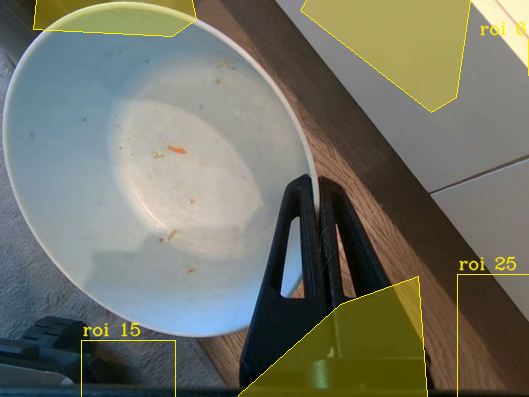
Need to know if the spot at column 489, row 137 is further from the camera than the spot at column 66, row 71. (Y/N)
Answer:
Y
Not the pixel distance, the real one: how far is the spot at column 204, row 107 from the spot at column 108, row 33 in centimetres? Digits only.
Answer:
4.6
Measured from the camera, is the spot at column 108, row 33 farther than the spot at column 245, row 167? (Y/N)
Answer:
N
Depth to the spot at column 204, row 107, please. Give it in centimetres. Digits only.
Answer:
15.8
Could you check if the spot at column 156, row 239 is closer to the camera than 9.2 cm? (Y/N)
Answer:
N
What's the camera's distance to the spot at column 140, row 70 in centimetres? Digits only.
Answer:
14.7
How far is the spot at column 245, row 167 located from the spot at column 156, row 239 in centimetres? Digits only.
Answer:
5.6
